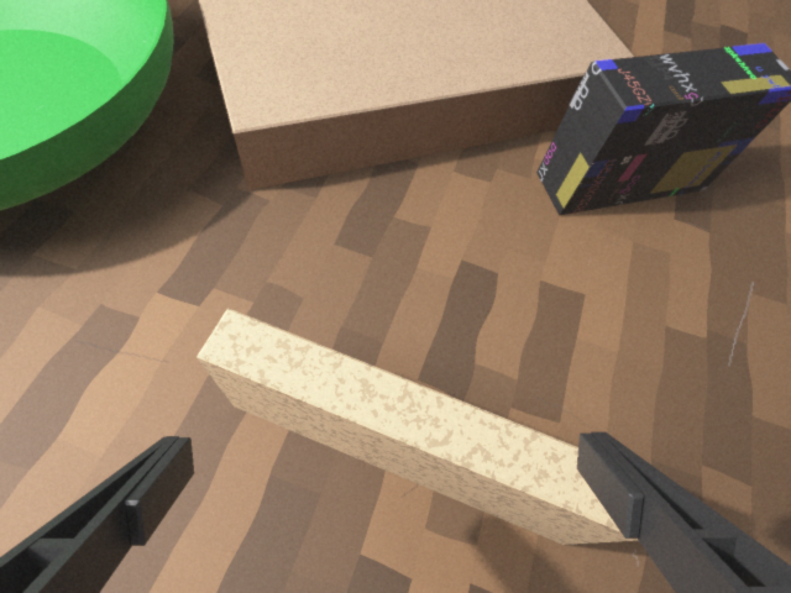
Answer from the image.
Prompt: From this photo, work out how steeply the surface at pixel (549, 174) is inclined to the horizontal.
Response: 90°

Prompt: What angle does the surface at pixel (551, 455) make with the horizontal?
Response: 0°

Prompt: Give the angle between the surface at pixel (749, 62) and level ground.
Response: 0°

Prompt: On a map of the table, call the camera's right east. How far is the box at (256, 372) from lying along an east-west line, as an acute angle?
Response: 21°

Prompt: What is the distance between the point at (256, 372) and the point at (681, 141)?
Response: 18.5 cm

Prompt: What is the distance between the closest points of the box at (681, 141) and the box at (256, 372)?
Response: 11.6 cm

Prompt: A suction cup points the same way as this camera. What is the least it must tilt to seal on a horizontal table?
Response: 29°

